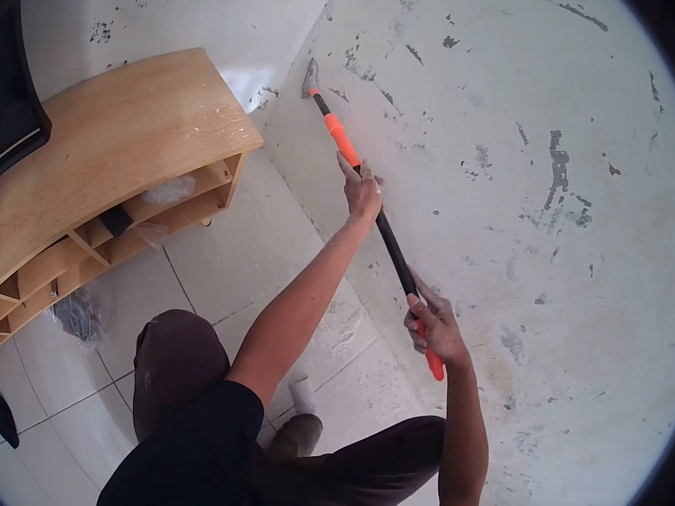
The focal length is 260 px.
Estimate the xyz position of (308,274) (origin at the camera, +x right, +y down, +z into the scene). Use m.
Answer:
(-0.042, 0.031, 0.374)

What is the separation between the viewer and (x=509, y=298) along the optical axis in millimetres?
436

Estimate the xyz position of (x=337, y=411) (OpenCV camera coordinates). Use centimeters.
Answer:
(0.8, 46.1, 65.6)

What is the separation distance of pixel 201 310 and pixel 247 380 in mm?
388

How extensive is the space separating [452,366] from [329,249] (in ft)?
0.898

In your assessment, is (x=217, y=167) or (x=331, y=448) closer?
(x=217, y=167)

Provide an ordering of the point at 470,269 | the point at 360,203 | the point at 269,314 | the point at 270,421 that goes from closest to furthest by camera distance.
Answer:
the point at 269,314
the point at 360,203
the point at 470,269
the point at 270,421

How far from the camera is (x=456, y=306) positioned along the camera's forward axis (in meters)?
0.551

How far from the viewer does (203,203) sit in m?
0.503

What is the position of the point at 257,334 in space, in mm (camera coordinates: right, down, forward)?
(-102, 107, 316)

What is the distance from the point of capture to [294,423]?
567 millimetres

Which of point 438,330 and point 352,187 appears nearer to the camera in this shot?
point 438,330

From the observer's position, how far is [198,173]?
407 millimetres

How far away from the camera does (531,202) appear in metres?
0.340

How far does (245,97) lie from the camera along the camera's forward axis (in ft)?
1.899

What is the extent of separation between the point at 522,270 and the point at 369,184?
329 millimetres

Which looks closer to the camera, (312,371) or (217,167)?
(217,167)

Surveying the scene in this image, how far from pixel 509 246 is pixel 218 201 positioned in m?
0.606

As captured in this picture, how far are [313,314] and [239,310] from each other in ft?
1.146

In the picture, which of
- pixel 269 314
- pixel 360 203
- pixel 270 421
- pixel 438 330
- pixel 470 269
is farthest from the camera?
pixel 270 421

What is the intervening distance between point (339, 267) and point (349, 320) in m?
0.419

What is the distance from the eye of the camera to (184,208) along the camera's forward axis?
47.6cm

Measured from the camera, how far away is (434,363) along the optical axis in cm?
39.0
